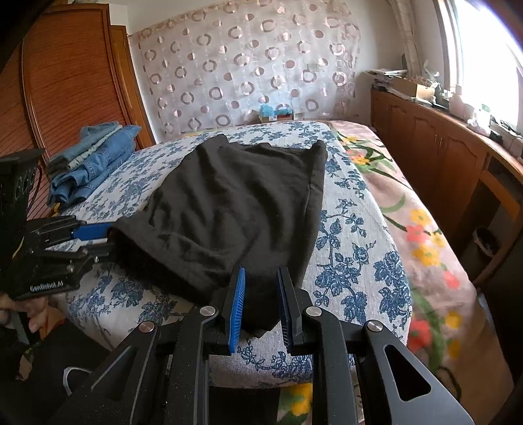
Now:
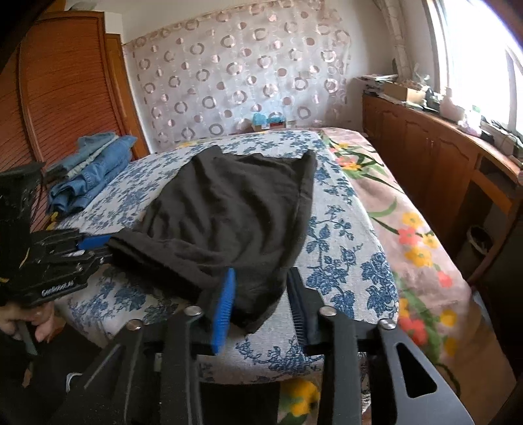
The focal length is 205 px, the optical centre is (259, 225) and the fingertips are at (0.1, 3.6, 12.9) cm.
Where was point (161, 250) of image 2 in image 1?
[161, 242]
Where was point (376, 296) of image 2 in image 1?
[389, 299]
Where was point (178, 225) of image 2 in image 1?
[179, 216]
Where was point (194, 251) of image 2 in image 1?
[196, 245]
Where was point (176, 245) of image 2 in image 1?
[177, 237]
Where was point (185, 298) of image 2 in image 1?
[184, 296]
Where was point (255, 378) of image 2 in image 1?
[257, 383]
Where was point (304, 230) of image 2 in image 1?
[315, 225]
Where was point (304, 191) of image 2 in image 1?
[314, 183]
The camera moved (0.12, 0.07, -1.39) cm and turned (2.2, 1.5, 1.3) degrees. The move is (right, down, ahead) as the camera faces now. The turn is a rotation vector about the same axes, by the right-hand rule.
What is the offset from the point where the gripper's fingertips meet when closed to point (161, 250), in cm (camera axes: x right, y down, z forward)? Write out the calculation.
In image 1: (161, 242)
Lens distortion: small
With the camera's turn undone = (161, 242) rotated by (-2.2, -1.5, -1.3) degrees = (154, 253)
Shift in x = 154 - 161 = -7 px, too small to triangulate
Estimated depth ≈ 17.0 cm
Right of the camera ≈ -8.9 cm
Down from the camera ≈ 2.2 cm
From the fingertips = (right, down, depth) - fingertips = (-8.9, 2.2, 17.0) - (0.1, 3.6, 12.9) = (-9.0, -1.4, 4.1) cm
Between the fingers? no
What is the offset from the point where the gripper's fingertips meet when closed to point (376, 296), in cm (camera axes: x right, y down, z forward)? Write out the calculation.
In image 1: (389, 299)
Lens distortion: too large to triangulate
Estimated depth ≈ 13.3 cm
Right of the camera ≈ 9.1 cm
Down from the camera ≈ 5.5 cm
From the fingertips = (right, down, depth) - fingertips = (9.1, 5.5, 13.3) - (0.1, 3.6, 12.9) = (9.0, 1.9, 0.4) cm
Between the fingers? no
